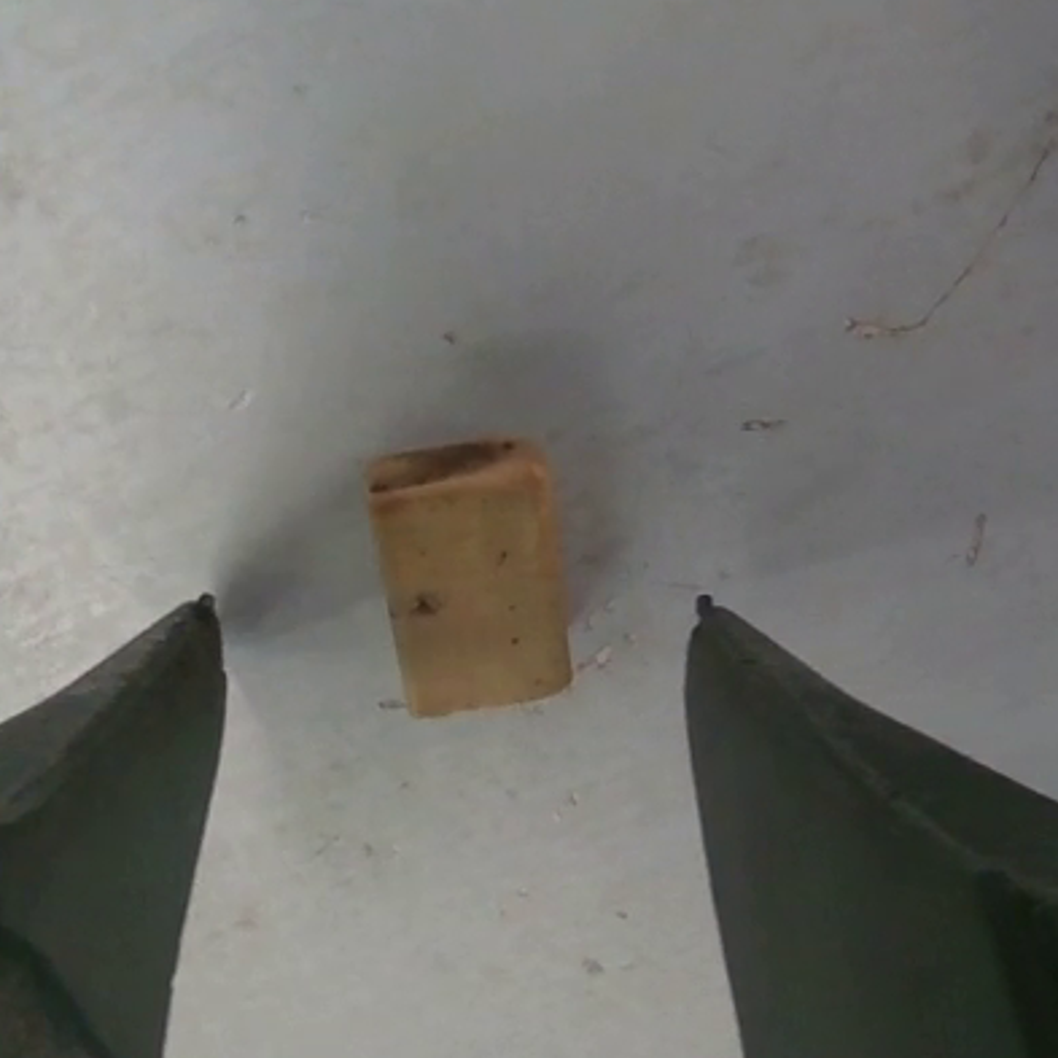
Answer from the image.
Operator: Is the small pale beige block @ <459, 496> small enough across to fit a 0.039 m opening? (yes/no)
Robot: Yes.
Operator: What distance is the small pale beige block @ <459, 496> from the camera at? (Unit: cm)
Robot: 13.8 cm.
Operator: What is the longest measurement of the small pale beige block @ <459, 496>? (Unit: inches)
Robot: 1.3 in.
